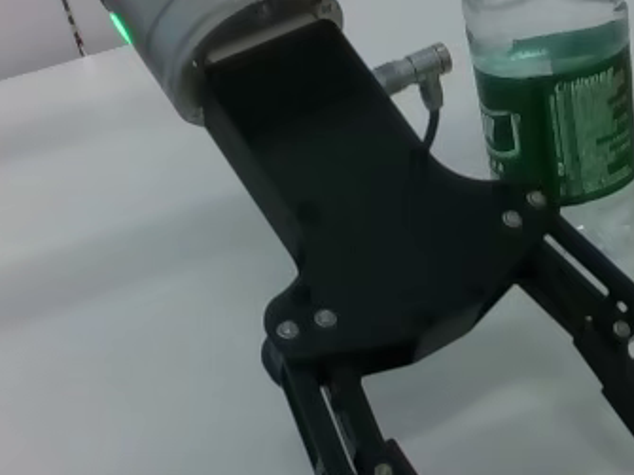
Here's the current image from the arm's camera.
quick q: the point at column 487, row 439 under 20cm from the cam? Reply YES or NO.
NO
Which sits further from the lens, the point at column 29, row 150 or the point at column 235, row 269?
point at column 29, row 150
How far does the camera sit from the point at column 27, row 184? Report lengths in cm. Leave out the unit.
63.8
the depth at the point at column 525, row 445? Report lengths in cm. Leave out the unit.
35.3
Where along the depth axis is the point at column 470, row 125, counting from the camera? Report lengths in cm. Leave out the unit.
58.5
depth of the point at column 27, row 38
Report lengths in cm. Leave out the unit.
81.4
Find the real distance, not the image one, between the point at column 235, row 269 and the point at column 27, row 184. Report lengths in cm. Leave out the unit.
18.6
